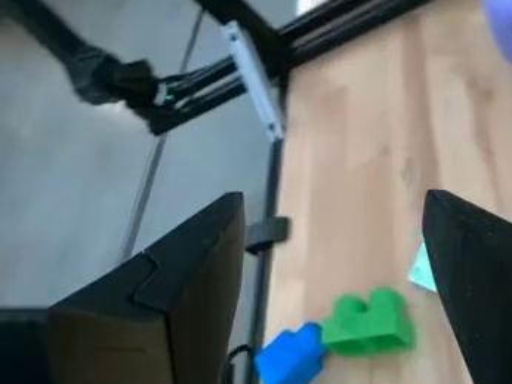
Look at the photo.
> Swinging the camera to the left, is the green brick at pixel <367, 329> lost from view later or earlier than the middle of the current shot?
Earlier
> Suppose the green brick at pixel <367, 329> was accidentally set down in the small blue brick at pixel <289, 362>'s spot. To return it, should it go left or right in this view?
Right
